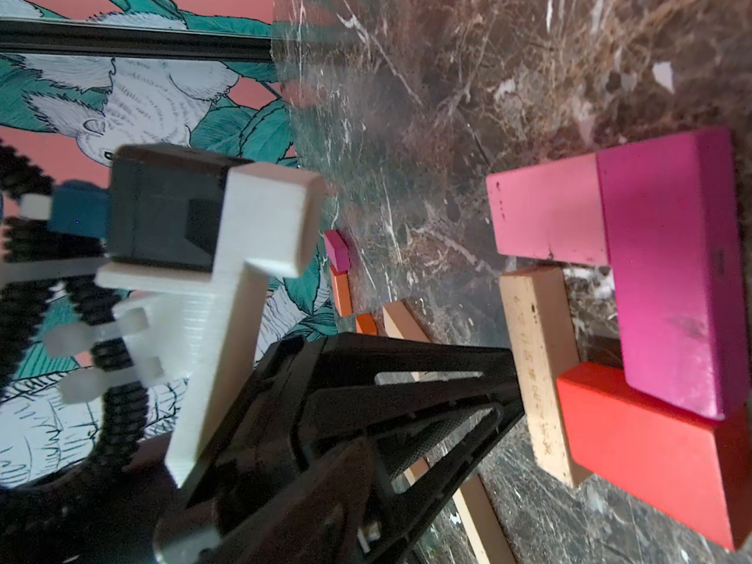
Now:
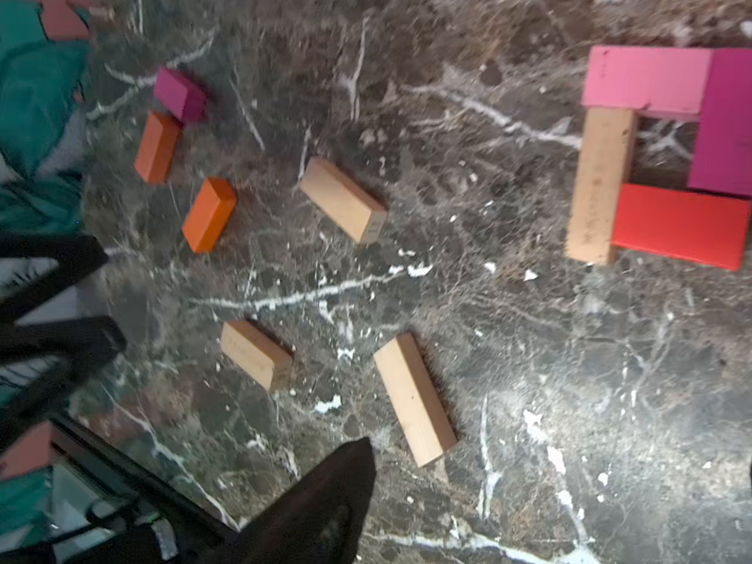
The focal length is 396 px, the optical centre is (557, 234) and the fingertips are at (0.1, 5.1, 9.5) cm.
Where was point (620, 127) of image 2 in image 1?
[528, 301]
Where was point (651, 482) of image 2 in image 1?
out of view
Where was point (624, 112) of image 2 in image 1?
[525, 280]
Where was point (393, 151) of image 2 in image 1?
[424, 291]
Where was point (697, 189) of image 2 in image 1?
[642, 396]
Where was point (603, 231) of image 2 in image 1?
[556, 441]
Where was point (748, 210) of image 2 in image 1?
[713, 444]
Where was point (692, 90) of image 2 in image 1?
[593, 227]
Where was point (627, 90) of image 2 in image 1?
[528, 235]
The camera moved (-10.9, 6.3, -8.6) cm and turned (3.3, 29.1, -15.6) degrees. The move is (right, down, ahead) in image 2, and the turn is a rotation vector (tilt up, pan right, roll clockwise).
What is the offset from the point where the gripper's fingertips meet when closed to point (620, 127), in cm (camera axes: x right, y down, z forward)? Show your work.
Same point in image 1: (528, 301)
Lens distortion: small
With the camera's turn undone = (528, 301) rotated by (-3.3, -29.1, 15.6) degrees = (271, 297)
Parallax in x = 271 − 620 = -349 px
Pixels from centre = 271 − 557 = -286 px
Depth = (focal length × move right − pixels from centre × move ahead) / parallax = (396 × (-10.9) − (-286) × (-8.6)) / (-349) = (-4316.4 − 2459.6) / (-349) = -6776 / (-349) = 19.4 cm
Right of the camera ≈ 3.1 cm
Down from the camera ≈ -4.9 cm
Offset = (right, down, depth) − fingertips = (3.1, -4.9, 19.4) − (0.1, 5.1, 9.5) = (3.0, -10.0, 9.9) cm
Between the fingers? no
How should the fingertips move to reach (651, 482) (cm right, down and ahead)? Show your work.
Same point in image 1: out of view, so can't triangulate
Estimated depth ≈ 20.7 cm
Right of the camera ≈ 4.9 cm
Down from the camera ≈ 12.1 cm
Offset = (right, down, depth) − fingertips = (4.9, 12.1, 20.7) − (0.1, 5.1, 9.5) = (4.8, 7.0, 11.2) cm
Between the fingers? no
